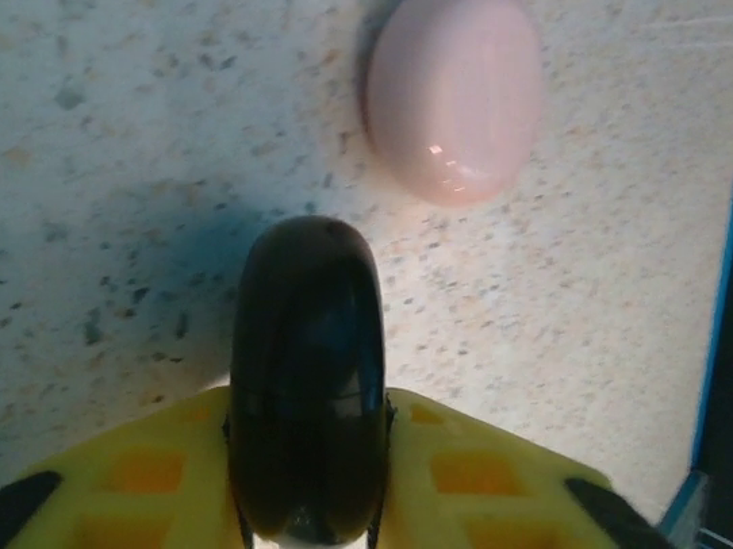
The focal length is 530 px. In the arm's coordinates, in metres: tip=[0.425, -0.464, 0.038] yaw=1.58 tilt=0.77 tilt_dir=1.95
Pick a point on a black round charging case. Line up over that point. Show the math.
Black round charging case: pixel (306, 307)
Spot straight below the gripper: (247, 376)
Offset right in the image ≈ -0.014 m, after correcting for the viewing angle (in raw pixels, the point is right of the landing spot)
Offset up in the image ≈ 0.029 m
Image right, in the arm's axes = (cos(yaw), sin(yaw)) = (cos(1.58), sin(1.58)) = (-0.009, 1.000)
Image up, in the arm's axes = (-sin(yaw), cos(yaw)) = (-1.000, -0.009)
Move = offset right × image right + offset up × image up = -0.014 × (-0.009, 1.000) + 0.029 × (-1.000, -0.009) = (-0.029, -0.014) m
New position = tip + move = (0.425, -0.464) + (-0.029, -0.014) = (0.396, -0.478) m
Distance to move = √((-0.029)² + (-0.014)²) = 0.032 m
Already lined up (within 0.02 m)? 0.032 ≥ 0.02, so no
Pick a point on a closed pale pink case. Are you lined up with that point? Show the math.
Closed pale pink case: pixel (452, 89)
Spot straight below the gripper: (247, 376)
Offset right in the image ≈ 0.035 m
Offset up in the image ≈ 0.057 m
Image right, in the arm's axes = (cos(yaw), sin(yaw)) = (cos(1.58), sin(1.58)) = (-0.009, 1.000)
Image up, in the arm's axes = (-sin(yaw), cos(yaw)) = (-1.000, -0.009)
Move = offset right × image right + offset up × image up = 0.035 × (-0.009, 1.000) + 0.057 × (-1.000, -0.009) = (-0.057, 0.034) m
New position = tip + move = (0.425, -0.464) + (-0.057, 0.034) = (0.368, -0.430) m
Distance to move = √((-0.057)² + 0.034²) = 0.066 m
Lined up (within 0.02 m)? 0.066 ≥ 0.02, so no
